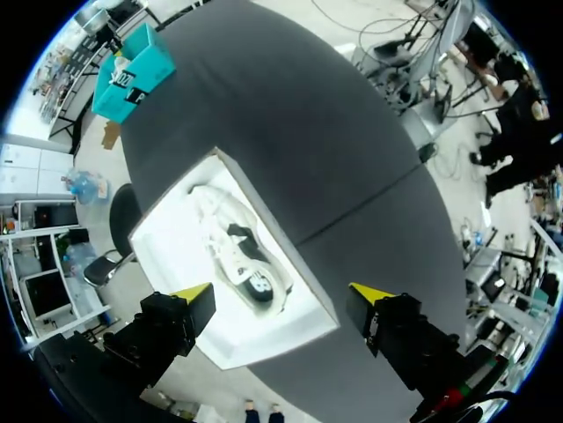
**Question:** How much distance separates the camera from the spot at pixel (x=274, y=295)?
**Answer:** About 0.300 m

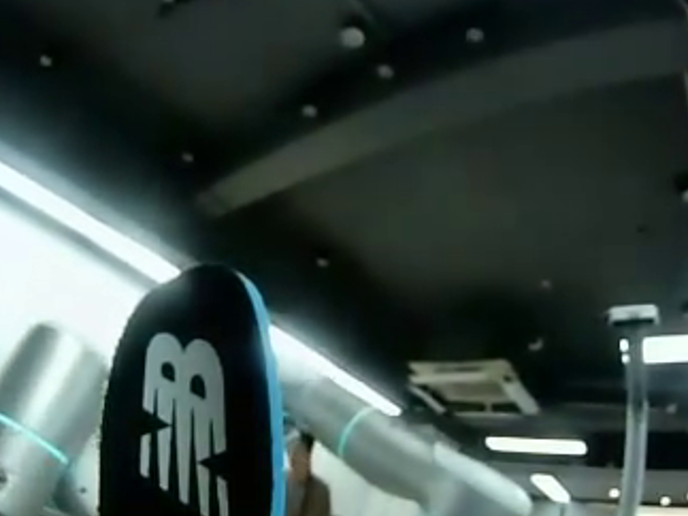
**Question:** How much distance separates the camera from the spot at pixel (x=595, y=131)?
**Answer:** About 2.153 m

